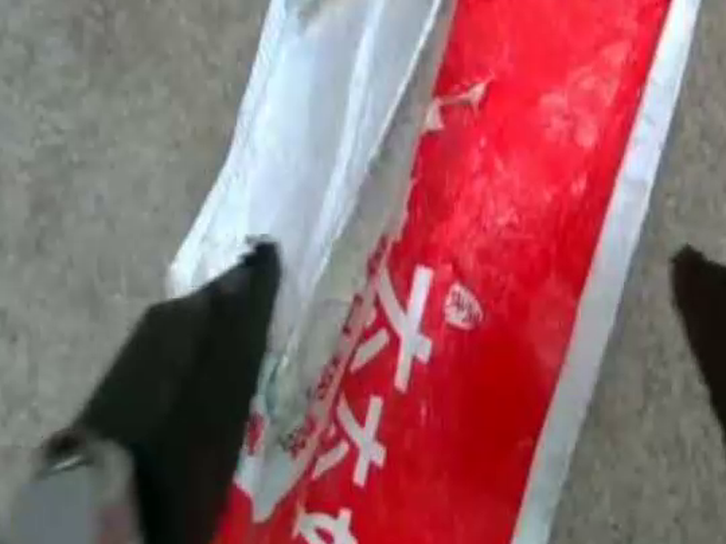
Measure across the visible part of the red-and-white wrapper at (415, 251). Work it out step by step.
Actual span ≈ 9.8 cm
Opposite edges: (208, 193), (617, 309)
Span in the image = √((617 − 208)² + (309 − 193)²) = 425 px
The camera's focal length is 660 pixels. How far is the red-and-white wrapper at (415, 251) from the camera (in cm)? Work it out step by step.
Depth = focal length × actual span ÷ span in the image = 660 × 9.8 ÷ 425 = 15.2 cm
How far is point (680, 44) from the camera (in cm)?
15.6
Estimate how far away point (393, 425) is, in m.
0.146
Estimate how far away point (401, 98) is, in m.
0.141
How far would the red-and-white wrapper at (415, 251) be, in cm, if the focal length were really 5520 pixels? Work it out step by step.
Depth = focal length × actual span ÷ span in the image = 5520 × 9.8 ÷ 425 = 127.3 cm
